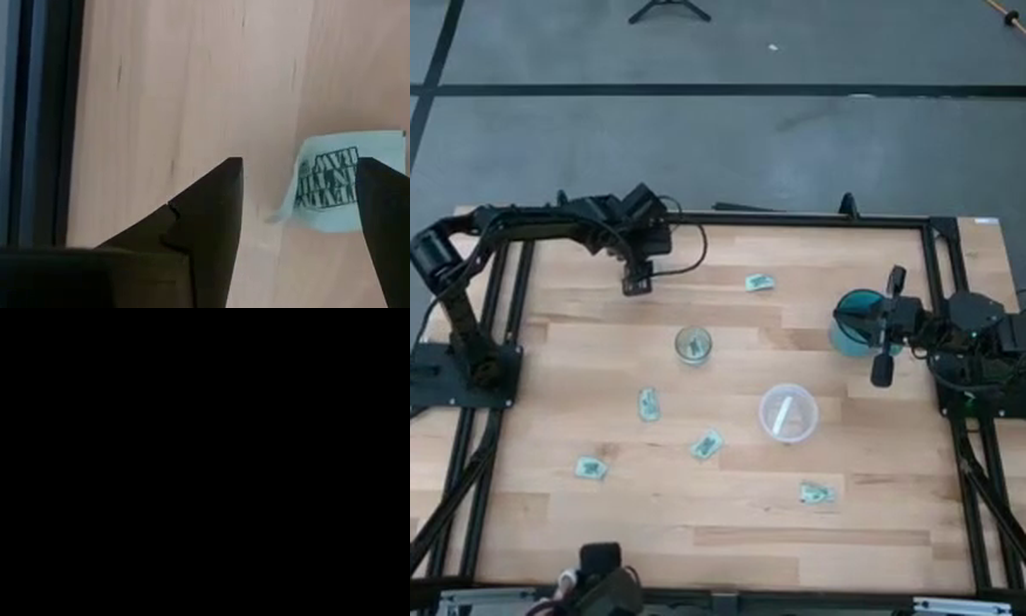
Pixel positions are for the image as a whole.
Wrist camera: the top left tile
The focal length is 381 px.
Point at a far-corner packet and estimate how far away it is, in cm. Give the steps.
Pixel: (342, 183)
Edge pixels: (338, 134), (338, 232)
Apparent span = 232 - 134 = 98 px
True span ~ 3.4 cm
Depth = focal length * true span / apparent span = 381 * 3.4 / 98 = 13.2 cm
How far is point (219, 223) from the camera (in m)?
0.076
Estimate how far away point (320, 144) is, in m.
0.137
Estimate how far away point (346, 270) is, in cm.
14.0
